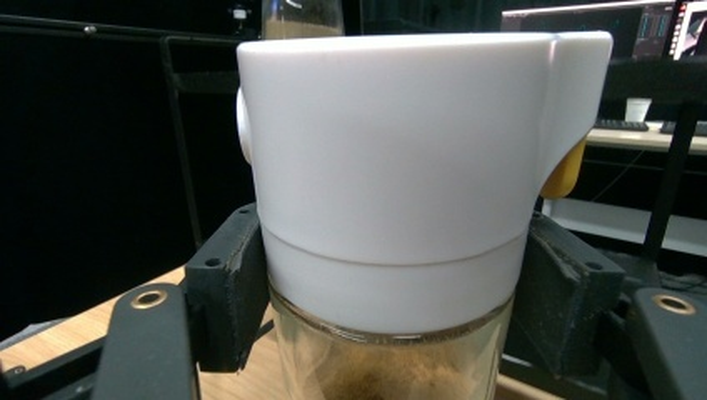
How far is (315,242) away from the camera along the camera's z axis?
0.066 m

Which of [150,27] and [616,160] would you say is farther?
[616,160]

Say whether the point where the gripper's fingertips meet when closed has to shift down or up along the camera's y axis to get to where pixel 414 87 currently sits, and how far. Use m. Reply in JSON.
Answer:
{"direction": "up", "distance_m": 0.025}

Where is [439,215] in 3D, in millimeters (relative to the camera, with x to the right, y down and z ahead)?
(14, 2, 60)

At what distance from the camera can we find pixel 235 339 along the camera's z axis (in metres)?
0.073

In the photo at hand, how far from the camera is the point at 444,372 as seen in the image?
7.4 cm

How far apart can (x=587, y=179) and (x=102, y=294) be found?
204.0 cm

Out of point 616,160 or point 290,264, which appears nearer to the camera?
point 290,264

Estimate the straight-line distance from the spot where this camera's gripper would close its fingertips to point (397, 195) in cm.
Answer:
5.5

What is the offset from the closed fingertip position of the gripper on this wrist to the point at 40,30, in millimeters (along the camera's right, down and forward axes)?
(-742, -409, 734)

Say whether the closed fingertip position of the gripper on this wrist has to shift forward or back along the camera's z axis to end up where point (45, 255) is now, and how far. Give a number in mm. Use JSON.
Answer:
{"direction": "forward", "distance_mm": 823}

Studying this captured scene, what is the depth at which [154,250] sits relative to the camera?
3.942ft

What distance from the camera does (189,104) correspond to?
120.7 centimetres

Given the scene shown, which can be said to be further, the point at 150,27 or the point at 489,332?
the point at 150,27

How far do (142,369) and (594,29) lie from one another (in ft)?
6.699

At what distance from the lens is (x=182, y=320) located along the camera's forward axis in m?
0.062

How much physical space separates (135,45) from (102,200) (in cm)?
45.6

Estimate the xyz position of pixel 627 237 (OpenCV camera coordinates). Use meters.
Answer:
(1.215, 0.161, 1.585)

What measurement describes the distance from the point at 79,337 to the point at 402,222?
527mm

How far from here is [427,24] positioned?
85.82 inches

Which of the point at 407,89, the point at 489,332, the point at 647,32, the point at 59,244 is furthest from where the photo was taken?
the point at 647,32

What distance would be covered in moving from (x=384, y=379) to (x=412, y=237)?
3.2 cm

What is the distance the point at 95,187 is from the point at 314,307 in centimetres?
118.4

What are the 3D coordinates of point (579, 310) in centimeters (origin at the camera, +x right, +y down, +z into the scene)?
(4.4, 2.1, 6.9)

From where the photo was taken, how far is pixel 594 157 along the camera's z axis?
1.699m

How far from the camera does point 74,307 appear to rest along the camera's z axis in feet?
3.330

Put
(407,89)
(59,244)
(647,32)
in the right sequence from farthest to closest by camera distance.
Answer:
1. (647,32)
2. (59,244)
3. (407,89)
